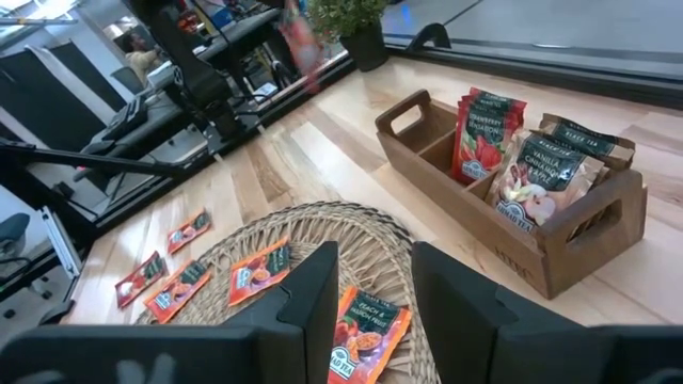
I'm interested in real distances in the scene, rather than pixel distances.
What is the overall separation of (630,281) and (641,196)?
0.054 m

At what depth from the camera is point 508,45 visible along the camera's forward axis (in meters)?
2.383

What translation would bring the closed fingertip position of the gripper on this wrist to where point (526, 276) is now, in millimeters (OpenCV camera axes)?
(116, 38, 129)

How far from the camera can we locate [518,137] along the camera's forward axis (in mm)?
248

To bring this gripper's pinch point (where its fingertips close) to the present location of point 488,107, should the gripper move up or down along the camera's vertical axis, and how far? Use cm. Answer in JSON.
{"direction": "up", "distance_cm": 9.3}

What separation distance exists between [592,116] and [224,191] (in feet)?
1.703

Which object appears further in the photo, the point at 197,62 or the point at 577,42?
the point at 577,42

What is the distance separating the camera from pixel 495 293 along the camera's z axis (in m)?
0.070

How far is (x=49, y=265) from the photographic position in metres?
0.685

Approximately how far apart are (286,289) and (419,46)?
2.113 ft

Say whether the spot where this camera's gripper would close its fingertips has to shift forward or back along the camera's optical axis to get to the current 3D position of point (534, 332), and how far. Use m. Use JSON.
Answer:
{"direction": "back", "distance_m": 0.057}

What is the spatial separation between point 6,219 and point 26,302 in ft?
2.884

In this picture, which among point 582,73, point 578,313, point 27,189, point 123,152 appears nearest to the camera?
point 578,313

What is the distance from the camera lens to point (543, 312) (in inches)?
2.48

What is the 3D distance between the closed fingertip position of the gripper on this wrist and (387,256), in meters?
0.210

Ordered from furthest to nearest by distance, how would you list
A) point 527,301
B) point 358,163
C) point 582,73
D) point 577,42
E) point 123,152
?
1. point 577,42
2. point 123,152
3. point 358,163
4. point 582,73
5. point 527,301

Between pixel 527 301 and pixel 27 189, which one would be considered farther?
pixel 27 189

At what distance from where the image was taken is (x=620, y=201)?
0.660ft

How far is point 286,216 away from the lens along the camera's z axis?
1.450ft

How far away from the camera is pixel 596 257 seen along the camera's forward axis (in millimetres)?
221

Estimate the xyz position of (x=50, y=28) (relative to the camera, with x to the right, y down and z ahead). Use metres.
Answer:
(-3.081, -1.758, 3.611)

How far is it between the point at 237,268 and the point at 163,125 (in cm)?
81.5

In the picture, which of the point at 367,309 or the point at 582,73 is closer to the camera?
the point at 367,309

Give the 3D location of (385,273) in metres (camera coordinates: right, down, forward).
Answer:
(0.037, 0.068, 0.301)

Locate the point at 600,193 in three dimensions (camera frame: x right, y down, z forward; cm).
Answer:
(14.7, -0.1, 19.7)

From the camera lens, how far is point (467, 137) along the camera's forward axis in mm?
312

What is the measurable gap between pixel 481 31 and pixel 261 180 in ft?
9.210
